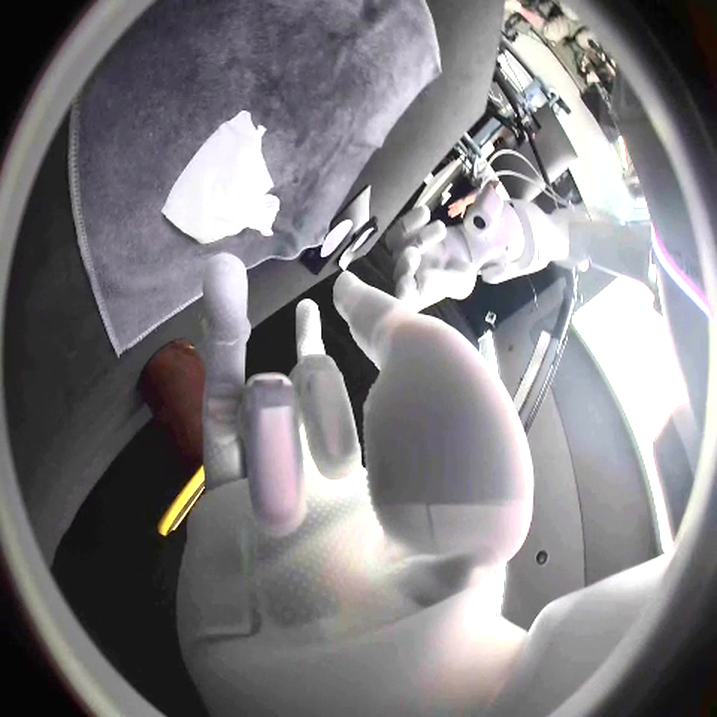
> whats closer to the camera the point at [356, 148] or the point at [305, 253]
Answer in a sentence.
Out of the point at [356, 148] and the point at [305, 253], closest to the camera is the point at [356, 148].
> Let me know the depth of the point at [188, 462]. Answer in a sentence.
The camera sees the point at [188, 462] at a depth of 157 millimetres.
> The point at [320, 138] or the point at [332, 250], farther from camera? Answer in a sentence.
Between the point at [320, 138] and the point at [332, 250], the object deeper in the scene is the point at [332, 250].
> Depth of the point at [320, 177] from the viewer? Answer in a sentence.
From where the picture was taken, the point at [320, 177] is about 199 millimetres away.
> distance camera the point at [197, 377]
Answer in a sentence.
The photo places the point at [197, 377] at a depth of 185 millimetres.
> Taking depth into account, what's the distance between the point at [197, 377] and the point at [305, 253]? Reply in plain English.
Straight-line distance, the point at [197, 377] to the point at [305, 253]: 236 millimetres.
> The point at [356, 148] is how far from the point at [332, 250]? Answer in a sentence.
The point at [356, 148] lies at a distance from the point at [332, 250] of about 227 millimetres.
